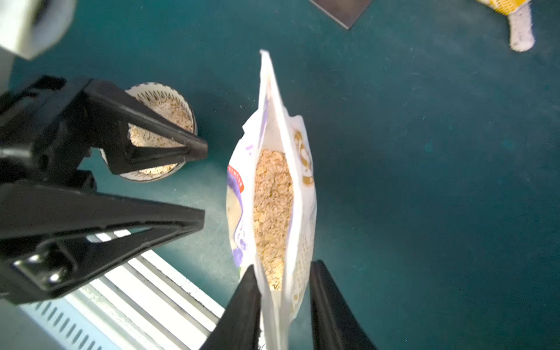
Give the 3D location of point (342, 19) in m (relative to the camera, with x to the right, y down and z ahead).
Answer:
(0.103, -0.223, 0.318)

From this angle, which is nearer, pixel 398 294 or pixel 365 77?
pixel 398 294

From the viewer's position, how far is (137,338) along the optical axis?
0.25m

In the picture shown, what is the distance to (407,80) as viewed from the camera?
30.6 centimetres

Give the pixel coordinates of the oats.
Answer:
(272, 211)

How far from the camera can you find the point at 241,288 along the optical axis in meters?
0.07

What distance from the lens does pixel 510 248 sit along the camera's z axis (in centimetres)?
27.4

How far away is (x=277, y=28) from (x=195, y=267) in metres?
0.36

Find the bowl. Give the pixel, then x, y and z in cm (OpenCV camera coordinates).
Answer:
(157, 87), at (-15.4, -9.5, 24.8)

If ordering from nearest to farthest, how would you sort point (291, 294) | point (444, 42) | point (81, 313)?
point (291, 294)
point (81, 313)
point (444, 42)

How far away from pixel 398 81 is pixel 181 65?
13.39 inches

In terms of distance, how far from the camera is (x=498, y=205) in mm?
281

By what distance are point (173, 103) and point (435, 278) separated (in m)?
0.42

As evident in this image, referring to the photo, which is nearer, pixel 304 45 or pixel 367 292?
pixel 367 292

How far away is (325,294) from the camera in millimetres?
72

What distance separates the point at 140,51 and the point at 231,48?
0.14 metres

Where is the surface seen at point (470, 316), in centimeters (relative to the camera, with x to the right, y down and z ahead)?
(25.5, 18.6, 26.2)

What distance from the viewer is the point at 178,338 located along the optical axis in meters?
0.25

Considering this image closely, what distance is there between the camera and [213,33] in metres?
0.32
